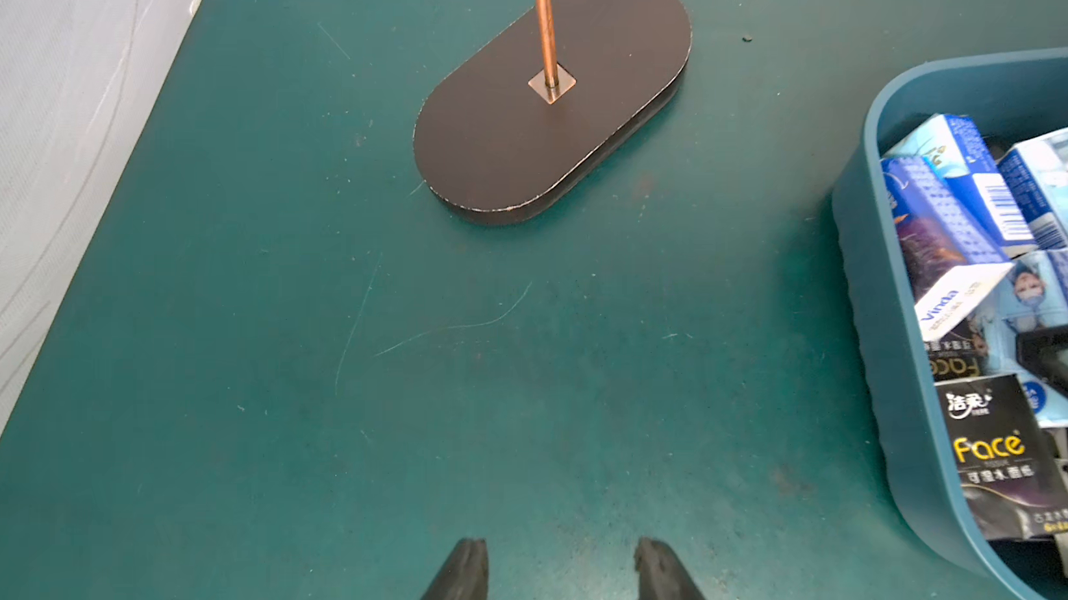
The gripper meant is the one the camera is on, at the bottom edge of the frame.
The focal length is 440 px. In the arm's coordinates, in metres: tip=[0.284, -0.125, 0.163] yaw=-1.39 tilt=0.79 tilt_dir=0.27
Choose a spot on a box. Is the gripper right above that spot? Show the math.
Box: at (891, 416)
Going straight down, the gripper lands at: (589, 512)
Error right in the picture ≈ 0.149 m
Error up in the picture ≈ 0.043 m
Picture right, in the arm's axes = (cos(yaw), sin(yaw)) = (cos(-1.39), sin(-1.39)) = (0.180, -0.984)
Picture up, in the arm's axes = (-sin(yaw), cos(yaw)) = (0.984, 0.180)
Move = error right · picture right + error up · picture up = 0.149 · (0.180, -0.984) + 0.043 · (0.984, 0.180) = (0.069, -0.139) m
Goal = tip + move = (0.284, -0.125) + (0.069, -0.139) = (0.353, -0.264) m
Length of the move = √(0.069² + (-0.139)²) = 0.155 m
Lined up (within 0.02 m)? 0.155 ≥ 0.02, so no
